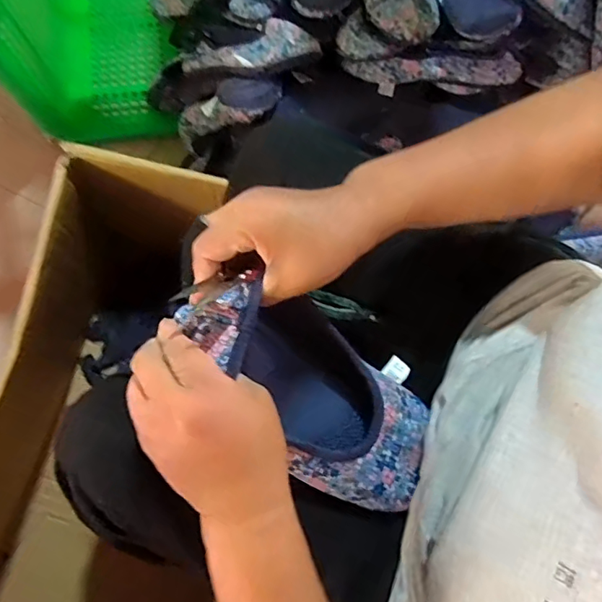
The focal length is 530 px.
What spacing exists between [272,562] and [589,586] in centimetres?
16.4

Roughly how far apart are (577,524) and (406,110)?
0.63 meters

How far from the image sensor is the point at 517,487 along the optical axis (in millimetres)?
314

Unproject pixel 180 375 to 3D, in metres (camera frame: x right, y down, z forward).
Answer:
(-0.072, 0.045, 0.315)

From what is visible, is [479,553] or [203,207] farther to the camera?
[203,207]

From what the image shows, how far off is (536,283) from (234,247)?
302 millimetres

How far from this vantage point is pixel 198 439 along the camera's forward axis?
11.85 inches

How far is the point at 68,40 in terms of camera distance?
0.95 metres

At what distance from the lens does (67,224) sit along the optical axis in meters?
0.66

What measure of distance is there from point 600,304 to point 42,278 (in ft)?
1.92

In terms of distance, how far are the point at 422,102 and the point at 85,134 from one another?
22.25 inches

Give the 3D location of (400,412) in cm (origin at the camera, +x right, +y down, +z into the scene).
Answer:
(8.0, 8.9, 42.1)

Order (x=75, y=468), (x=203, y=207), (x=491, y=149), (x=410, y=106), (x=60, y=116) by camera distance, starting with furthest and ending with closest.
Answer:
(x=60, y=116), (x=410, y=106), (x=203, y=207), (x=75, y=468), (x=491, y=149)

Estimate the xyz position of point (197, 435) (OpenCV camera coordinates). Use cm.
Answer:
(-5.9, 7.7, 30.1)

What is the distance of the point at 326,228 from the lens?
1.099ft

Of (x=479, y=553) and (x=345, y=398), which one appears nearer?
(x=479, y=553)

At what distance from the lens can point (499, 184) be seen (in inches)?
13.79

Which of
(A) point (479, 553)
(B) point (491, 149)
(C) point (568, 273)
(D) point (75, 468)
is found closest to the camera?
(A) point (479, 553)

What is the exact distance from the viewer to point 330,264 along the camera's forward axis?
33.9cm

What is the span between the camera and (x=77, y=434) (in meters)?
0.41

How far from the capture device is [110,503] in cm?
42.4

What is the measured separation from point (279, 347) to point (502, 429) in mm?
165

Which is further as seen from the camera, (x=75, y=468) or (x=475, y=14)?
(x=475, y=14)
